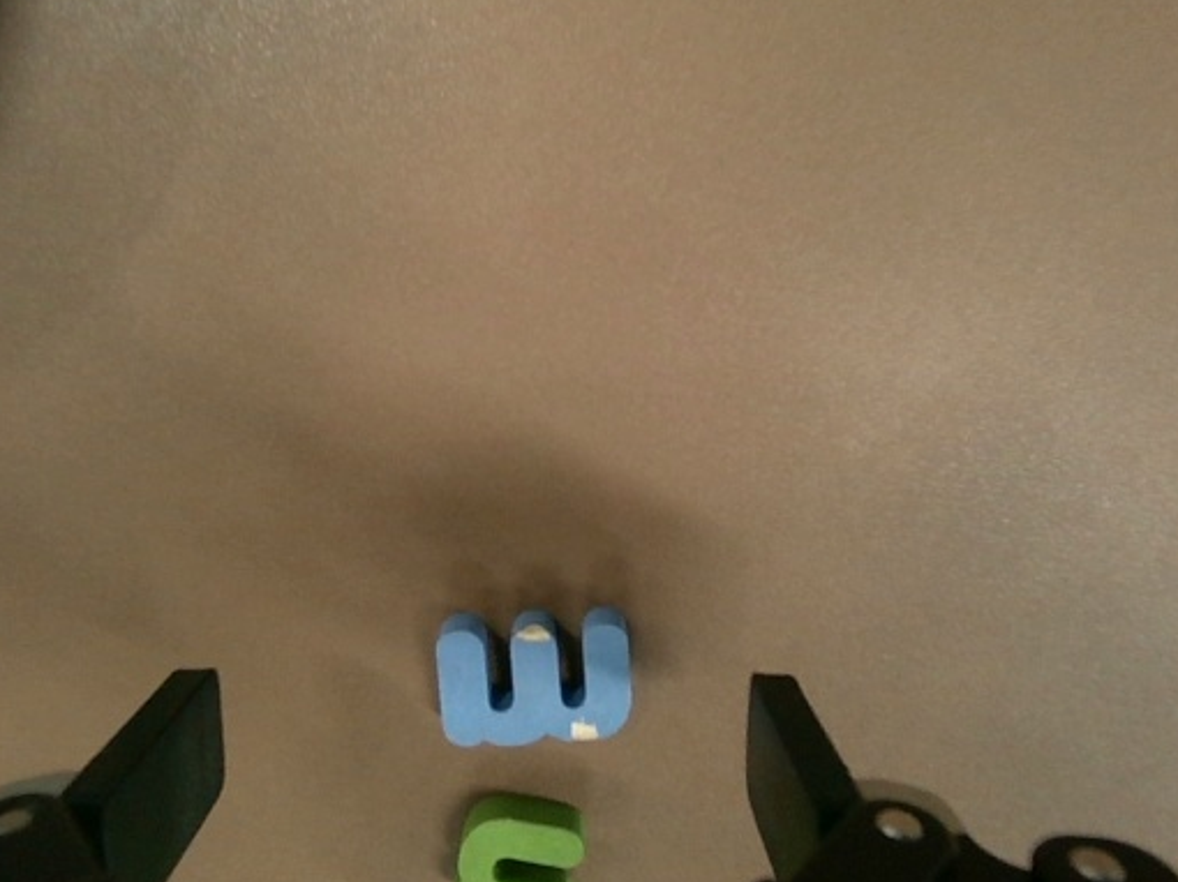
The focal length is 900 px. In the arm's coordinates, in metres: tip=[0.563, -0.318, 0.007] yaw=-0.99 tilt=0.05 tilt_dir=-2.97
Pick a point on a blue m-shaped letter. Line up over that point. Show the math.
Blue m-shaped letter: pixel (537, 705)
Spot straight below the gripper: (487, 705)
Gap right in the image ≈ 0.009 m
Gap up in the image ≈ 0.000 m
Image right, in the arm's axes = (cos(yaw), sin(yaw)) = (cos(-0.99), sin(-0.99)) = (0.549, -0.836)
Image up, in the arm's axes = (-sin(yaw), cos(yaw)) = (0.836, 0.549)
Move = gap right · image right + gap up · image up = 0.009 · (0.549, -0.836) + 0.000 · (0.836, 0.549) = (0.005, -0.008) m
New position = tip + move = (0.563, -0.318) + (0.005, -0.008) = (0.568, -0.326) m
Distance to move = √(0.005² + (-0.008)²) = 0.009 m
Lined up to begin with (within 0.02 m)? 0.009 < 0.02, so yes
